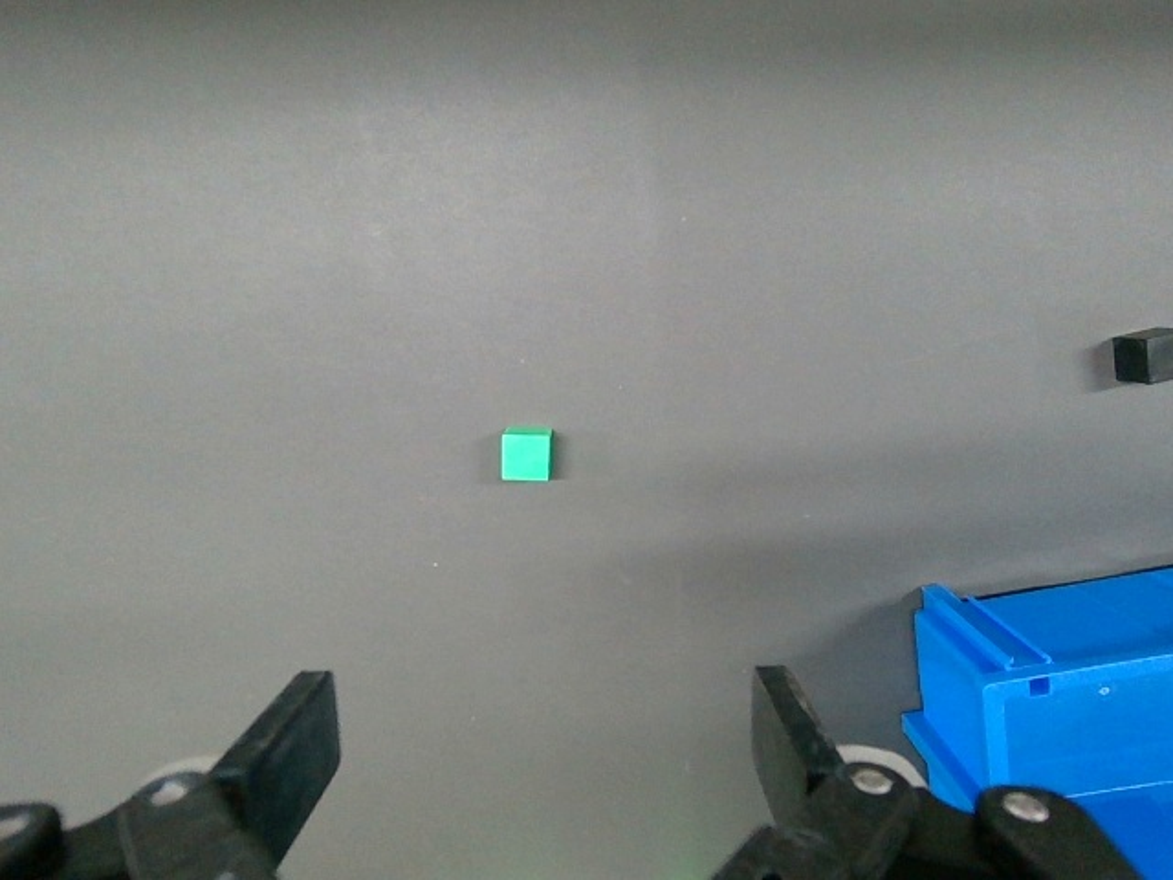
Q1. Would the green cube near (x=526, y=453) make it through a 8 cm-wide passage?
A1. Yep.

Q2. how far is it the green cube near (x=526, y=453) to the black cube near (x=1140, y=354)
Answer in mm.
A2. 478 mm.

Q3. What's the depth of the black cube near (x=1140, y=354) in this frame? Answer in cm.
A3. 54.1 cm.

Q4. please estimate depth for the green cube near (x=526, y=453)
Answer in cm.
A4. 55.2 cm.

